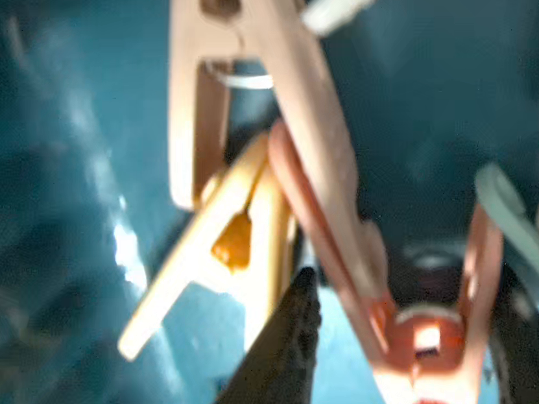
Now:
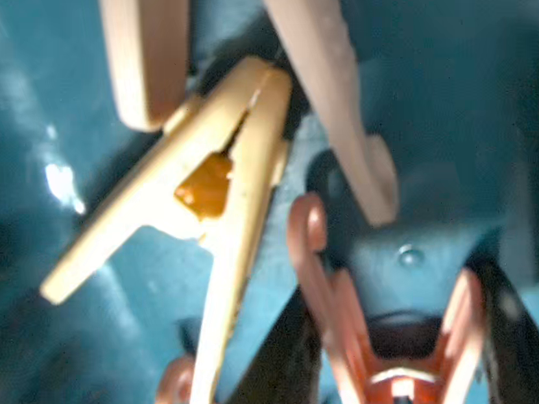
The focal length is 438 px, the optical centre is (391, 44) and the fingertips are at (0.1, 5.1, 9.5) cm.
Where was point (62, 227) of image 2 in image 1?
[124, 286]
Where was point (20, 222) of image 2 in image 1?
[95, 280]
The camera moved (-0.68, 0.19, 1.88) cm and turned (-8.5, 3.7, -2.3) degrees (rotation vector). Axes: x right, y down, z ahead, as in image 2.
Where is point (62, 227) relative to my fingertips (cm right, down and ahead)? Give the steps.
Match in image 1: (124, 286)
Lens distortion: small
Without the rotation = (124, 286) rotated by (8.5, -3.7, 2.3) degrees = (95, 204)
Shift in x = 95 − 62 = 33 px
Pixels from centre = 95 − 391 = -296 px
Depth = (focal length × move right − pixels from centre × move ahead) ÷ shift = (438 × (-0.68) − (-296) × 1.88) ÷ 33 = (-297.84 − (-556.48)) ÷ 33 = 258.64 ÷ 33 = 7.8 cm
Right of the camera ≈ -5.9 cm
Down from the camera ≈ 3.1 cm
Offset = (right, down, depth) − fingertips = (-5.9, 3.1, 7.8) − (0.1, 5.1, 9.5) = (-6.0, -2.0, -1.7) cm
Between the fingers? no
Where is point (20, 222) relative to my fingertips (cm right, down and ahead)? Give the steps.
Match in image 1: (95, 280)
Lens distortion: small
Without the rotation = (95, 280) rotated by (8.5, -3.7, 2.3) degrees = (65, 198)
Shift in x = 65 − 20 = 45 px
Pixels from centre = 65 − 391 = -326 px
Depth = (focal length × move right − pixels from centre × move ahead) ÷ shift = (438 × (-0.68) − (-326) × 1.88) ÷ 45 = (-297.84 − (-612.88)) ÷ 45 = 315.04 ÷ 45 = 7.0 cm
Right of the camera ≈ -6.0 cm
Down from the camera ≈ 2.7 cm
Offset = (right, down, depth) − fingertips = (-6.0, 2.7, 7.0) − (0.1, 5.1, 9.5) = (-6.1, -2.4, -2.5) cm
Between the fingers? no
